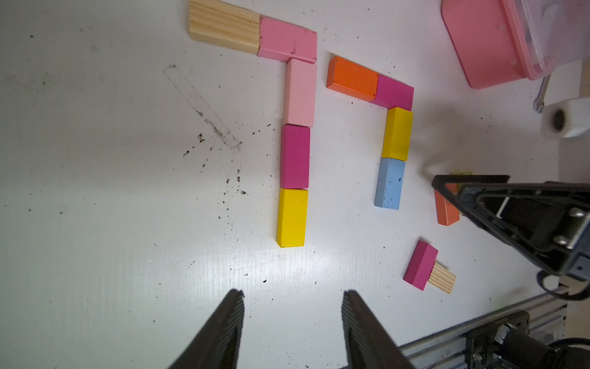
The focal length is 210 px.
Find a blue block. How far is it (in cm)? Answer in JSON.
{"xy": [392, 167], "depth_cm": 26.1}
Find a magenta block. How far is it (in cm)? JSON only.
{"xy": [296, 135], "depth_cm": 21.2}
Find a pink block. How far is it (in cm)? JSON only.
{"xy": [287, 41], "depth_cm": 20.2}
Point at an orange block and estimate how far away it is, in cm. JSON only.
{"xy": [353, 80], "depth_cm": 23.2}
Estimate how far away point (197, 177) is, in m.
0.194
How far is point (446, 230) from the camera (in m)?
0.328
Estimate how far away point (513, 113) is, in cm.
37.6
